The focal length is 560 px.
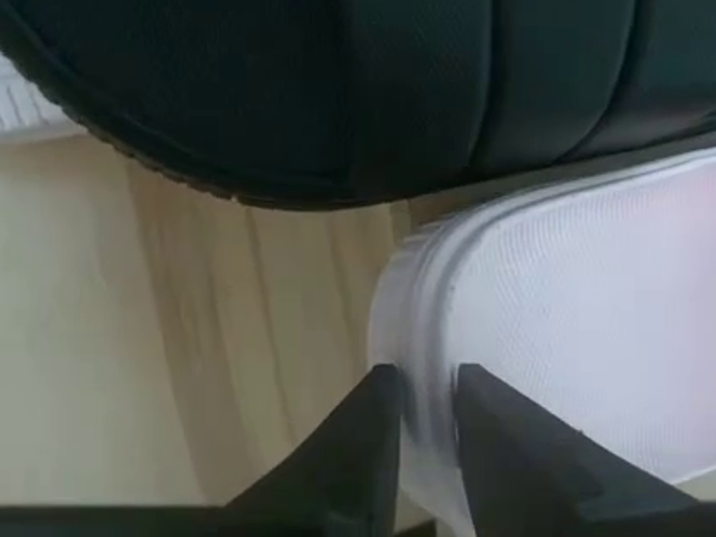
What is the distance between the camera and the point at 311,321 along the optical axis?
0.941 ft

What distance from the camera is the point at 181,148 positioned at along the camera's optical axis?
10.0 cm

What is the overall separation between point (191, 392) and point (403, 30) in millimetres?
220

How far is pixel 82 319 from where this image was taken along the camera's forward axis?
0.251 m

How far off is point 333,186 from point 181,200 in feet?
0.577

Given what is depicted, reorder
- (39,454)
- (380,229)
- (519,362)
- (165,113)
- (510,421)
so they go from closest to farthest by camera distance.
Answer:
(510,421) → (165,113) → (519,362) → (39,454) → (380,229)

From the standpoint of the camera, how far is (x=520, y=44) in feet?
0.312

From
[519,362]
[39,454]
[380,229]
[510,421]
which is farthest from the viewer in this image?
[380,229]

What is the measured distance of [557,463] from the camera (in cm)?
6.5

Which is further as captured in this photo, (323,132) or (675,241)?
(675,241)

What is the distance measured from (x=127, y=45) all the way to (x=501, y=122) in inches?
2.58

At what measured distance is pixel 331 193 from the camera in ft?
0.352

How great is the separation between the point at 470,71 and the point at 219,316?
203 millimetres

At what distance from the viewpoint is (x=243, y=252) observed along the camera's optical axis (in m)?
0.274

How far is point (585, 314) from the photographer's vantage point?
5.42 inches

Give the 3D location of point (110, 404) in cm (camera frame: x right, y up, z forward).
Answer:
(-11.1, -6.1, 25.6)

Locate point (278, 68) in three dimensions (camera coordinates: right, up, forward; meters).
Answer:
(-0.013, 0.033, 0.094)

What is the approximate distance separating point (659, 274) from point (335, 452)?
0.115m

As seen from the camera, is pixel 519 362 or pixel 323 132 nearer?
pixel 323 132

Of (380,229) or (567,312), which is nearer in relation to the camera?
(567,312)

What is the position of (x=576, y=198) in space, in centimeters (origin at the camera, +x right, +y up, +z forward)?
(5.1, 1.6, 13.1)

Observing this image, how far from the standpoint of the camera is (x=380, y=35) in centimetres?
9.0

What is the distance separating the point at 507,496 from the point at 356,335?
0.222 metres
